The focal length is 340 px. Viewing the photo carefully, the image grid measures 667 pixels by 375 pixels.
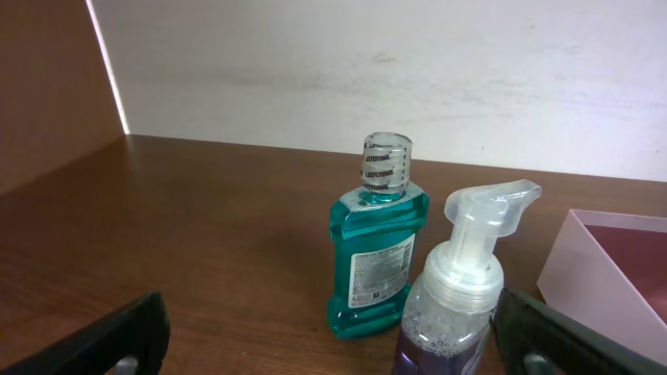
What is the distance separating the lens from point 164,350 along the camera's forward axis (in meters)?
0.094

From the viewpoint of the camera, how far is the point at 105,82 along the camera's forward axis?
645 millimetres

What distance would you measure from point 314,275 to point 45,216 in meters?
0.374

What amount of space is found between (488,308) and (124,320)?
166mm

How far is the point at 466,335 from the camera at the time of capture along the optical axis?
175 mm

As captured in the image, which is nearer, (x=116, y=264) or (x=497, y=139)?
(x=116, y=264)

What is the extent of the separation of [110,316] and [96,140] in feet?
2.296

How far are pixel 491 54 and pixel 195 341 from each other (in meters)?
0.548

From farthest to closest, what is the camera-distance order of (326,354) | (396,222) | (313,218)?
1. (313,218)
2. (326,354)
3. (396,222)

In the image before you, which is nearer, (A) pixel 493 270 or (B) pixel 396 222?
(A) pixel 493 270

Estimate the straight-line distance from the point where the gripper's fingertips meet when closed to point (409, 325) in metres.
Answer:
0.110

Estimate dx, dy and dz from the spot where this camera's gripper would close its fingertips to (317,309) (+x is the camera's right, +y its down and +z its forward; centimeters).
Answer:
(-1.6, 8.0, 22.0)

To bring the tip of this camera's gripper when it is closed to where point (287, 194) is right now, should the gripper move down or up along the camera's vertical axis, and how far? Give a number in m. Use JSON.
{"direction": "up", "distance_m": 0.025}

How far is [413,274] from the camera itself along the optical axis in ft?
1.175

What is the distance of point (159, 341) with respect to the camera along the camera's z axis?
0.091m

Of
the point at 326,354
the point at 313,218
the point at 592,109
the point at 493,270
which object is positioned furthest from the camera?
the point at 592,109

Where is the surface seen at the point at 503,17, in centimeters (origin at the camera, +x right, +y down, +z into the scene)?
(25.0, -25.4, 49.6)

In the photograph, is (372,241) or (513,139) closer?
(372,241)

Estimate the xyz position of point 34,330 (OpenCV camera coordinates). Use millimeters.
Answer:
(-260, 123, 290)

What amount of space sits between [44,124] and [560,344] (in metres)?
0.708

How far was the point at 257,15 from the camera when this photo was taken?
0.557m

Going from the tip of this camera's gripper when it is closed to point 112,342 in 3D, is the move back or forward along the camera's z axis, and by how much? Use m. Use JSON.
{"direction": "back", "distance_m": 0.024}

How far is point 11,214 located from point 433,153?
25.08 inches

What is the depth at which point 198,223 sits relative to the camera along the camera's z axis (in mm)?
435

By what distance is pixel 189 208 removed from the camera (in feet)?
1.522

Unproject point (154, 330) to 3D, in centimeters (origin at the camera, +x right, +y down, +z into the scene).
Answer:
(-4.7, 3.7, 8.8)

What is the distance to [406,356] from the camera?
192mm
